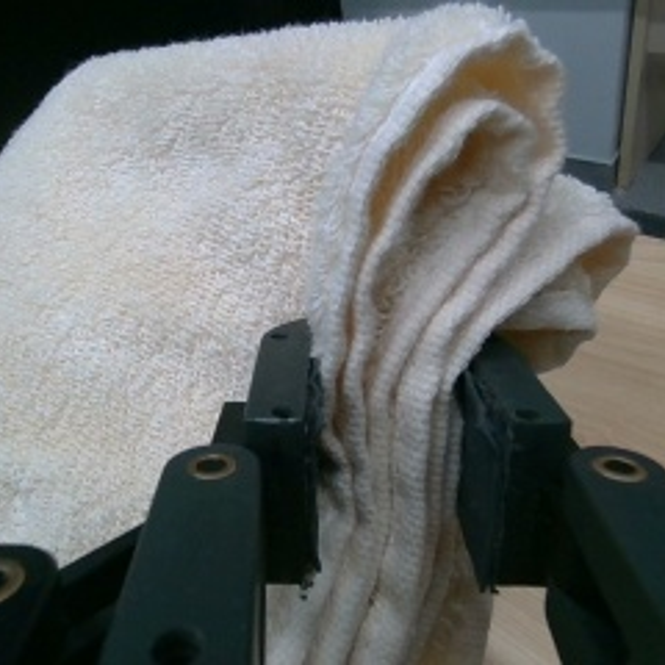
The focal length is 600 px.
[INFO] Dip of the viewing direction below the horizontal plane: 42 degrees
